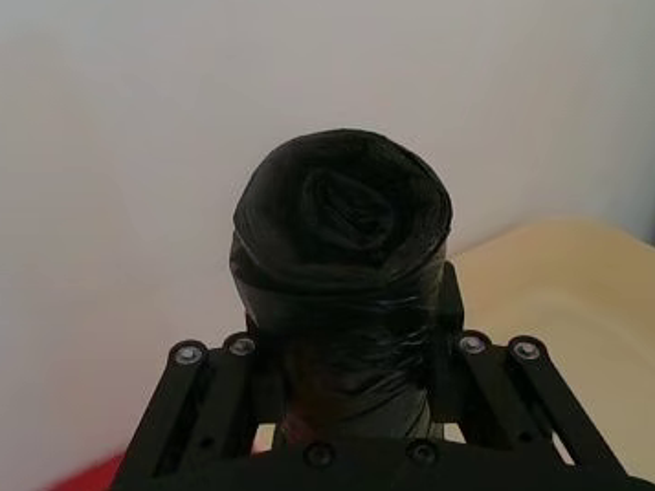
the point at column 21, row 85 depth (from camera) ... 10.9 inches
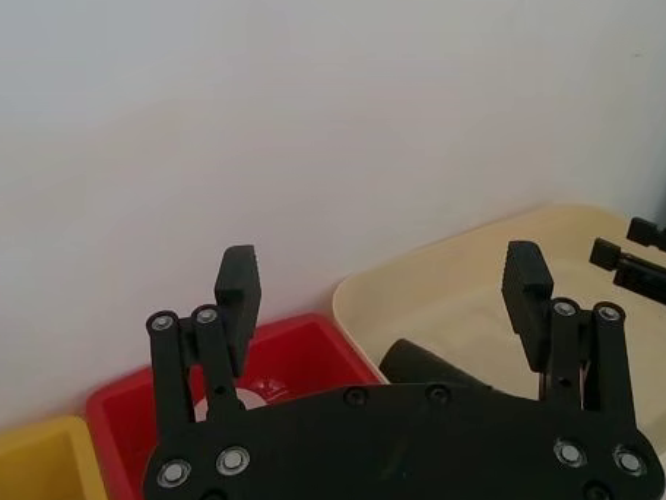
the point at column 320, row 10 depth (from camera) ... 13.6 inches
